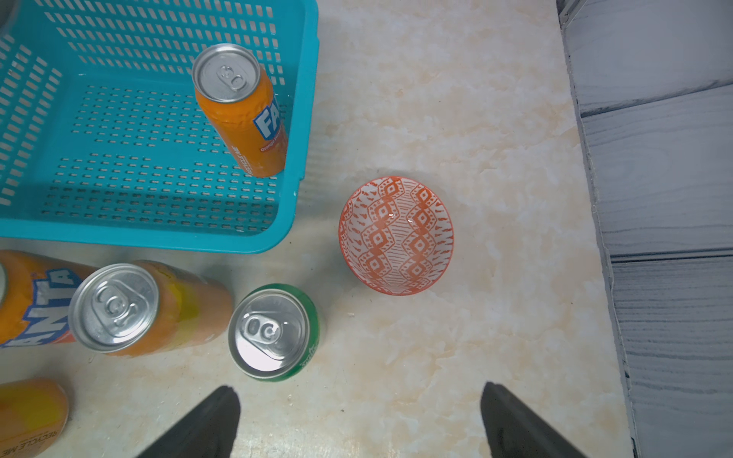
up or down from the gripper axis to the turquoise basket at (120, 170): up
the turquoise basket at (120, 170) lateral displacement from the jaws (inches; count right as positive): -11
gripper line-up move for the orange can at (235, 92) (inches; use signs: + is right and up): [-4, 4]
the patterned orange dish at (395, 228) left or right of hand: right
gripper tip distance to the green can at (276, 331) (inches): 4
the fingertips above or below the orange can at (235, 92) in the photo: below
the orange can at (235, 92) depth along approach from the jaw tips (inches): 7
